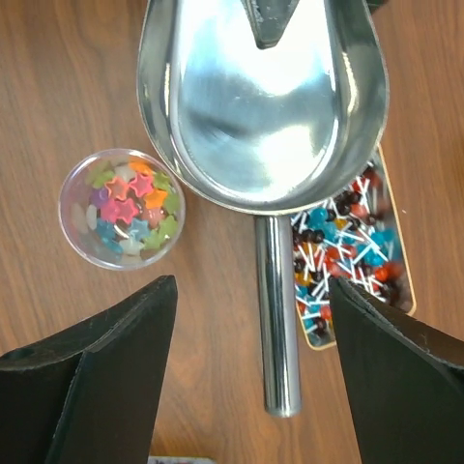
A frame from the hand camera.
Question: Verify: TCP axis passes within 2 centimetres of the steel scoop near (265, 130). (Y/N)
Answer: Y

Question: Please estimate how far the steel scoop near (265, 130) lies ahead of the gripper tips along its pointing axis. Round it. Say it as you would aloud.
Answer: ten centimetres

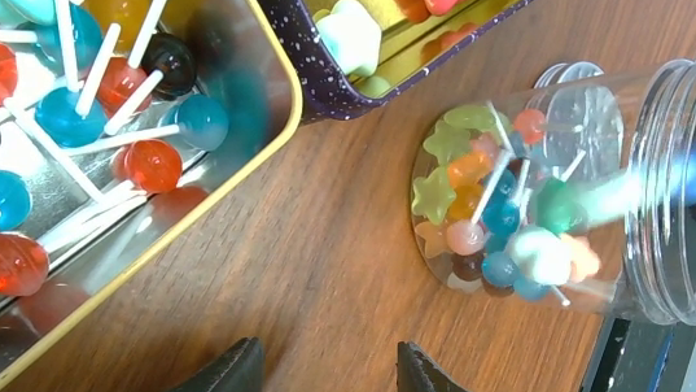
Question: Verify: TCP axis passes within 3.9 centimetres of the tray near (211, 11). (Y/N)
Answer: N

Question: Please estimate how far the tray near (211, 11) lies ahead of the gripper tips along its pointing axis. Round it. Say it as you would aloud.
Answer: four centimetres

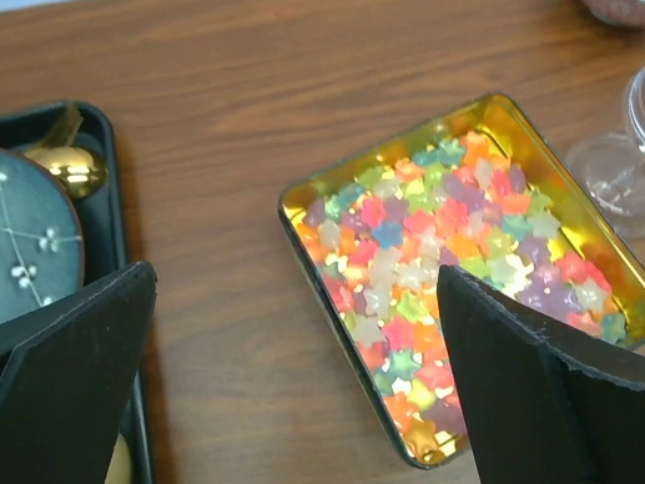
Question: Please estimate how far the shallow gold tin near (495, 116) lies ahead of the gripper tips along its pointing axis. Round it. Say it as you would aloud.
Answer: eighteen centimetres

